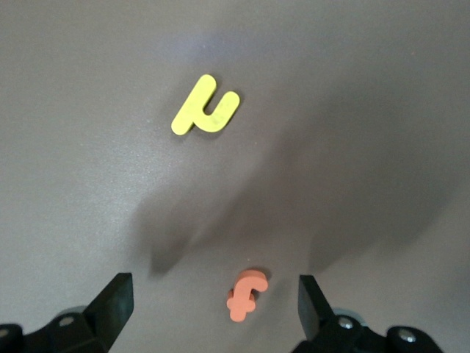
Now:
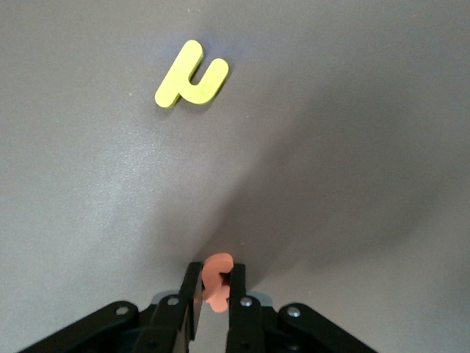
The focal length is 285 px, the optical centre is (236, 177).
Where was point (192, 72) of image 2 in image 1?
[205, 103]
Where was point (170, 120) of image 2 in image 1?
[184, 146]
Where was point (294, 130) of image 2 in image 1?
[299, 156]
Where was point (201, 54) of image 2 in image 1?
[215, 87]
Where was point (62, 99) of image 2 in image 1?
[85, 125]
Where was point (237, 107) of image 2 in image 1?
[246, 134]
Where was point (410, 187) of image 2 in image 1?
[406, 210]
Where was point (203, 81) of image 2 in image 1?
[216, 112]
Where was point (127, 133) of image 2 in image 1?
[144, 156]
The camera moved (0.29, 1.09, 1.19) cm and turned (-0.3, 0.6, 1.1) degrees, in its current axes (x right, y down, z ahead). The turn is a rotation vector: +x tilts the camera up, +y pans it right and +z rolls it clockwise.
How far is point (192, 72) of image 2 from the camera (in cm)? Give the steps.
Same point in image 1: (205, 103)
Lens distortion: small
Without the rotation = (205, 103) rotated by (0.3, -0.6, -1.1) degrees = (200, 102)
Disparity in y = 102 - 72 = 30 px
Pixels from centre = 102 - 177 = -75 px
Depth = (focal length × move down - pixels from centre × move ahead) / disparity = (285 × 1.09 - (-75) × 1.19) / 30 = (310.65 - (-89.25)) / 30 = 399.9 / 30 = 13.3 cm
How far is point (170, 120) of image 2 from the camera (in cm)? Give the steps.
Same point in image 1: (184, 146)
Lens distortion: small
Without the rotation = (184, 146) rotated by (0.3, -0.6, -1.1) degrees = (180, 145)
Disparity in y = 145 - 120 = 25 px
Pixels from centre = 145 - 177 = -32 px
Depth = (focal length × move down - pixels from centre × move ahead) / disparity = (285 × 1.09 - (-32) × 1.19) / 25 = (310.65 - (-38.08)) / 25 = 348.73 / 25 = 13.9 cm
